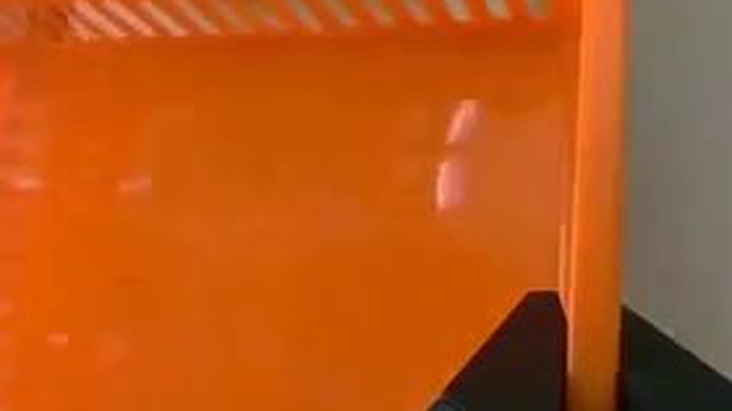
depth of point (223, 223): 202 mm.
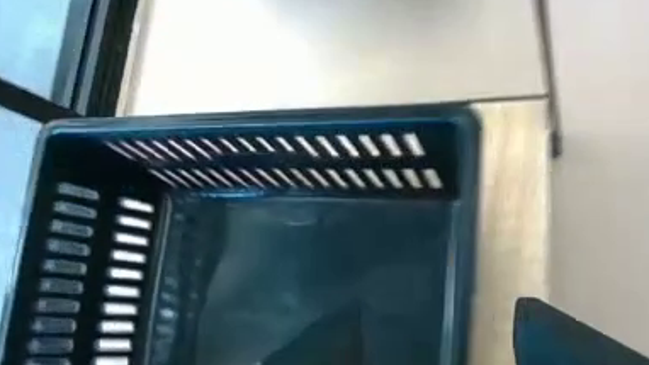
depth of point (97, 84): 326 mm.
